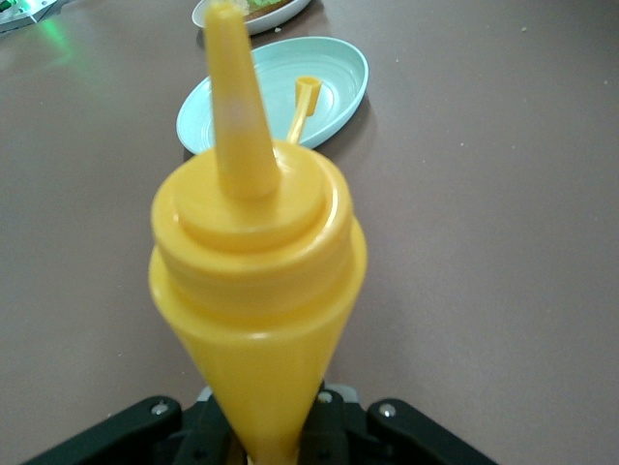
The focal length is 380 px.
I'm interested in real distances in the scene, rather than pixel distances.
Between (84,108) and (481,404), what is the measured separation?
0.587 m

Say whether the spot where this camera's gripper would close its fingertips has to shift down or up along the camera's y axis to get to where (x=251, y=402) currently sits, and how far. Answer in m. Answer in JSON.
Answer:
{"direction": "up", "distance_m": 0.022}

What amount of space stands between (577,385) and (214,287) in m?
0.202

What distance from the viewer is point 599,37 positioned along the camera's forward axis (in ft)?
1.091

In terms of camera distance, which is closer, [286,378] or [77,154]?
[286,378]

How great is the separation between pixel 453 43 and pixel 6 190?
534mm

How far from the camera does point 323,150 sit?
33.5 cm

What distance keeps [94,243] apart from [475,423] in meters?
0.333

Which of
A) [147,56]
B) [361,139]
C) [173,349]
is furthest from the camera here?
[147,56]

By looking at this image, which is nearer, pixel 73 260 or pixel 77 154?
pixel 73 260

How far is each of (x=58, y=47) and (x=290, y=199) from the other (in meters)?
0.881

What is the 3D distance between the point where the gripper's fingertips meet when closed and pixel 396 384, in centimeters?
7.3

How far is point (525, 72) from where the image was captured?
32.9 cm

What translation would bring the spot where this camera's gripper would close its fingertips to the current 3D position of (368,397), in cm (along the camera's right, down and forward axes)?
(4.2, 2.9, 4.0)

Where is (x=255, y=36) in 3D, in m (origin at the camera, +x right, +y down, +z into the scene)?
(-0.078, -0.274, 0.517)

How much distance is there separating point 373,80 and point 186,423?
1.173ft

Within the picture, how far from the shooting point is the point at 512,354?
0.650 ft

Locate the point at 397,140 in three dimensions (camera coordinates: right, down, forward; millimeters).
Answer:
(73, -79, 318)

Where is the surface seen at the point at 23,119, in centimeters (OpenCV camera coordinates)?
(-42.7, -16.9, 54.9)

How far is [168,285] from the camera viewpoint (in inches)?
2.60

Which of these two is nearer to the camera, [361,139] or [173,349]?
[173,349]

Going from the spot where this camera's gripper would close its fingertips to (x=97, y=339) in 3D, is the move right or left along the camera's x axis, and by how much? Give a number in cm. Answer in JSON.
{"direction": "left", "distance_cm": 14.8}

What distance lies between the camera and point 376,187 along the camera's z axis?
0.961ft

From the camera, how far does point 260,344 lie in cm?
6.6

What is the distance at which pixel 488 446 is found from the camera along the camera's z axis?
177 mm

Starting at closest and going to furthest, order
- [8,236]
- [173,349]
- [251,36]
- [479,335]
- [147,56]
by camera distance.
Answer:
[479,335], [173,349], [8,236], [251,36], [147,56]

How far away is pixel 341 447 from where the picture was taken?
0.291ft
